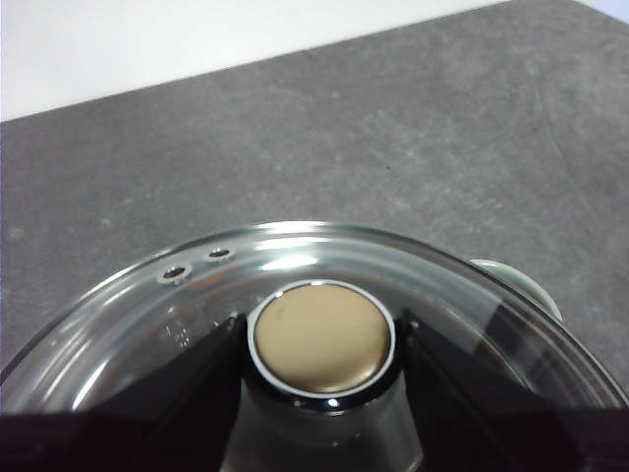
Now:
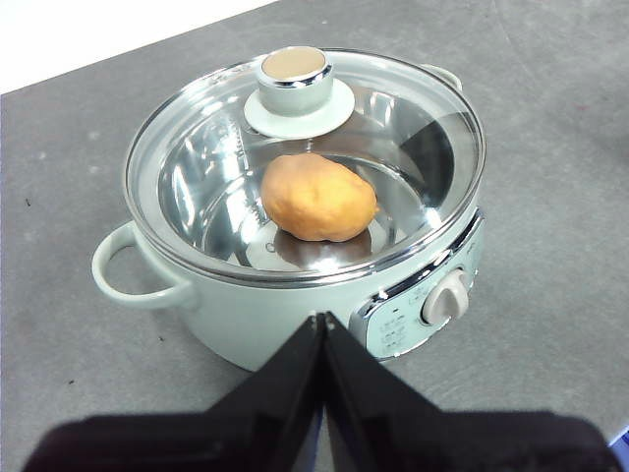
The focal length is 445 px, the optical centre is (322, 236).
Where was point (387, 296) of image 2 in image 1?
out of view
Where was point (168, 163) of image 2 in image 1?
hidden
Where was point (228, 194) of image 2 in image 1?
hidden
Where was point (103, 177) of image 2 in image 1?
[15, 309]
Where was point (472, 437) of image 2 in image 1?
on the gripper
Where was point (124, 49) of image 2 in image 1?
[81, 99]
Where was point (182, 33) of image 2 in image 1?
[158, 85]
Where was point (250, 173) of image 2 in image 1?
hidden
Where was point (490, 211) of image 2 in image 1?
hidden
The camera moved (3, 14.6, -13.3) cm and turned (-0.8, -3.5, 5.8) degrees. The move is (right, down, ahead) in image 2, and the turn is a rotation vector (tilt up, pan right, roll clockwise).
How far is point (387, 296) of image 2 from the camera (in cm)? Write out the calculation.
Match in image 1: out of view, so can't triangulate
Depth ≈ 24.5 cm
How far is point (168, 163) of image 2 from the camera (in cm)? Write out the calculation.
Match in image 1: hidden, so can't triangulate
Depth ≈ 32.4 cm
